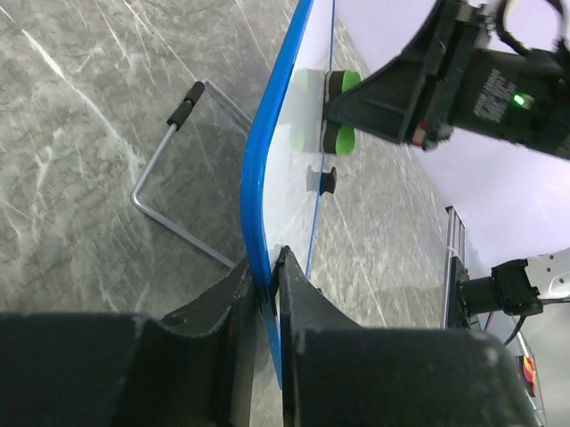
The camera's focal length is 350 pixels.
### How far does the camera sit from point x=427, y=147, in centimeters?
roughly 26.5 centimeters

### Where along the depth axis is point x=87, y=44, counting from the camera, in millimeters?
roughly 242 millimeters

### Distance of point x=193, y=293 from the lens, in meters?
roughly 0.240 meters

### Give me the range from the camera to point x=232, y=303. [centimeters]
roughly 8.7 centimeters

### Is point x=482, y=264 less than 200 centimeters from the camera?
yes

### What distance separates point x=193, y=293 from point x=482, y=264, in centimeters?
roughly 89.9 centimeters

